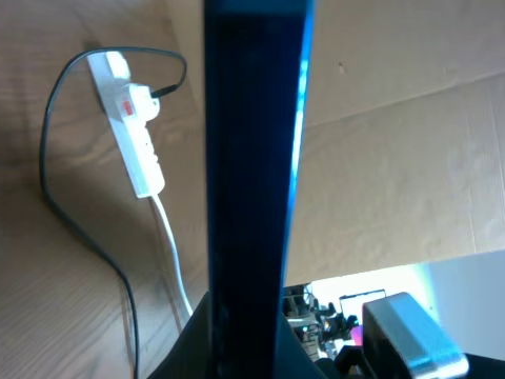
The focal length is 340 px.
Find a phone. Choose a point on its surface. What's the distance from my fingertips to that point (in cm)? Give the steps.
Where the fingertips would meet: pixel (237, 311), depth ~ 9.5 cm
Phone: pixel (255, 158), depth ~ 4.5 cm
Forward = object depth - fingertip depth = 4.5 - 9.5 = -5.0 cm
Right of the fingertips ~ 0.3 cm
Down from the fingertips ~ -3.8 cm
Total distance = sqrt(forward**2 + right**2 + down**2) = sqrt((-5.0)**2 + 0.3**2 + (-3.8)**2) = 6.3 cm
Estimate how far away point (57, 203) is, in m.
0.338
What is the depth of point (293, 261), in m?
0.957
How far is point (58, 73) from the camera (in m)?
0.391
